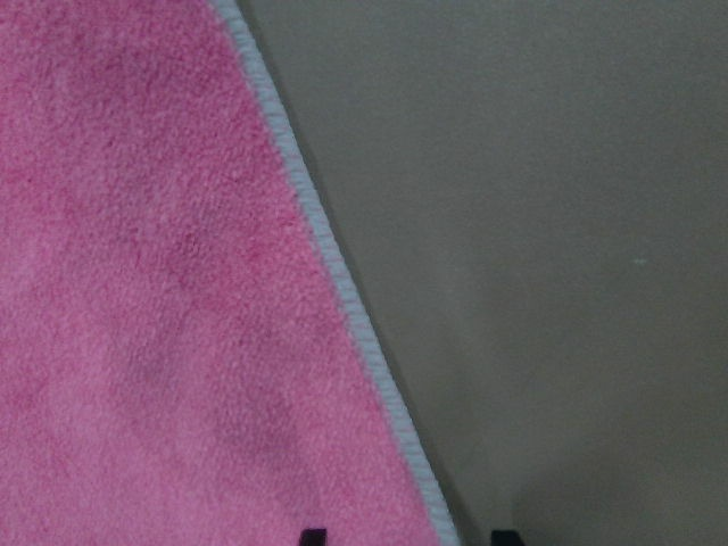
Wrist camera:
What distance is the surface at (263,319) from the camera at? 16.0cm
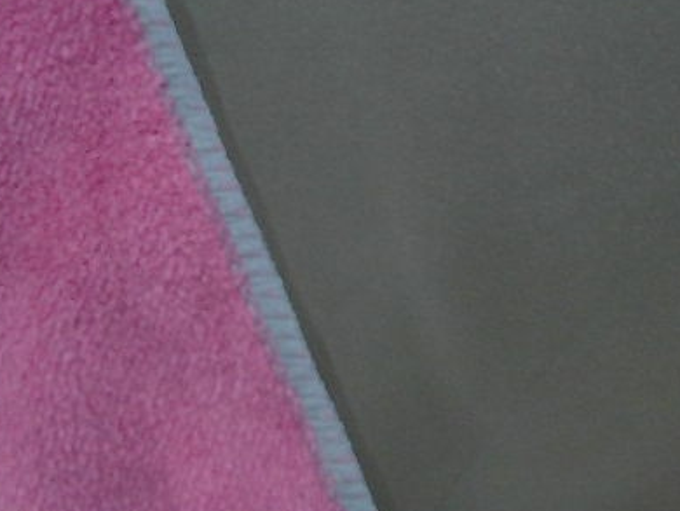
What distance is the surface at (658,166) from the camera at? 13.6cm
